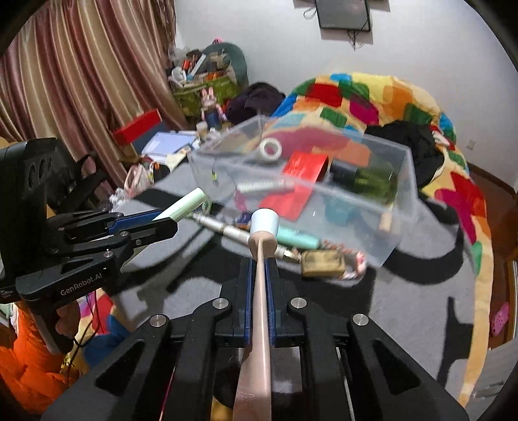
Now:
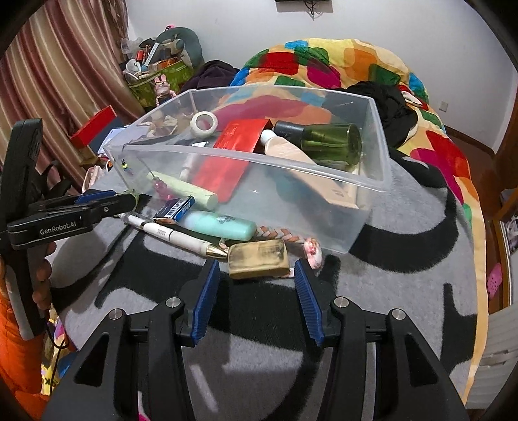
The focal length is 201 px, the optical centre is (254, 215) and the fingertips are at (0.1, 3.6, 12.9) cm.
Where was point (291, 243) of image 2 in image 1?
[345, 254]
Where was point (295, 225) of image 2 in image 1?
[348, 242]
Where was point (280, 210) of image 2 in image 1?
[335, 230]
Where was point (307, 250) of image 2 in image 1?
[358, 260]
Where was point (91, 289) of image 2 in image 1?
[161, 277]
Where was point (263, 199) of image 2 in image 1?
[322, 220]
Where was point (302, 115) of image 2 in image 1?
[348, 151]
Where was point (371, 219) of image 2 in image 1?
[400, 244]
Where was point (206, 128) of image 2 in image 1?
[270, 154]
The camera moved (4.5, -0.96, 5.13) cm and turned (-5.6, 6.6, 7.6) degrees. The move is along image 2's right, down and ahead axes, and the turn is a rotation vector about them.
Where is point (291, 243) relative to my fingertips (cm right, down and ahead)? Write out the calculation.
Match in image 1: (345, 254)
Lens distortion: too large to triangulate
Depth by eye ~ 13.5 cm
Right of the camera = (x - centre x) * depth / focal length = (291 - 254) * 13.5 / 201 = 2.5 cm
Down from the camera = (y - centre y) * depth / focal length = (243 - 215) * 13.5 / 201 = 1.9 cm
From the fingertips = (right, down, depth) - fingertips = (2.5, 1.9, 13.5) - (0.1, 3.6, 12.9) = (2.4, -1.7, 0.6) cm
Would closing now pinch that exact spot? maybe
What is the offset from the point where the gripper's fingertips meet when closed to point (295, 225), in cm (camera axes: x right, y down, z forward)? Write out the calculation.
Match in image 1: (348, 242)
Lens distortion: too large to triangulate
Depth by eye ~ 13.5 cm
Right of the camera = (x - centre x) * depth / focal length = (295 - 254) * 13.5 / 201 = 2.8 cm
Down from the camera = (y - centre y) * depth / focal length = (225 - 215) * 13.5 / 201 = 0.7 cm
From the fingertips = (right, down, depth) - fingertips = (2.8, 0.7, 13.5) - (0.1, 3.6, 12.9) = (2.7, -2.9, 0.6) cm
Would closing now pinch that exact spot? no
